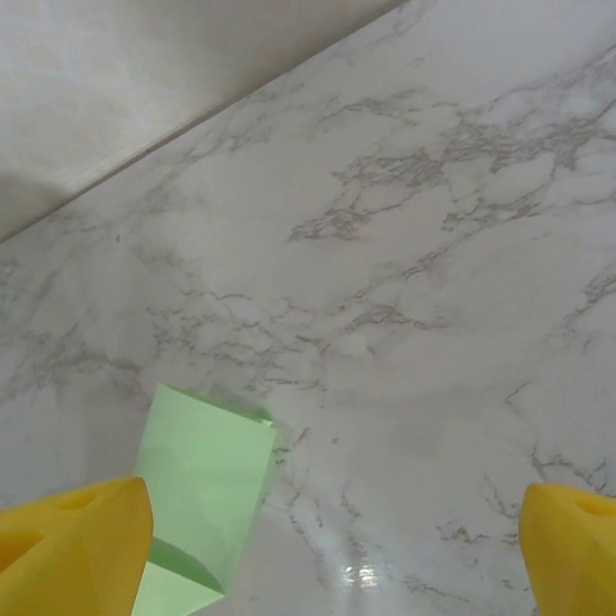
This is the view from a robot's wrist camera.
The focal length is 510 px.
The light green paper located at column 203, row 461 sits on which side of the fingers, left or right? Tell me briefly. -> Left, as far as I can tell.
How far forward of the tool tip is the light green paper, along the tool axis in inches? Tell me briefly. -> About 6.9 in along the axis.
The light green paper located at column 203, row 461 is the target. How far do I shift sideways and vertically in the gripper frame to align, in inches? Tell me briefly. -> It's 3.3 in to the left and 5.6 in down.
